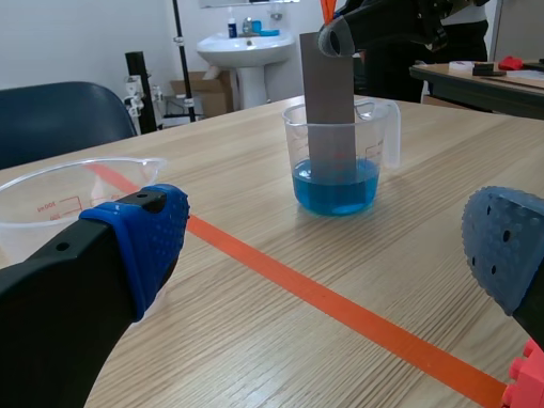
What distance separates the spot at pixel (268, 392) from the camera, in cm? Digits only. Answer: 20.5
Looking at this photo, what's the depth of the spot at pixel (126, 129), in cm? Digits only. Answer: 73.0
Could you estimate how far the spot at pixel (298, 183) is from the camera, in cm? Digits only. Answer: 37.7
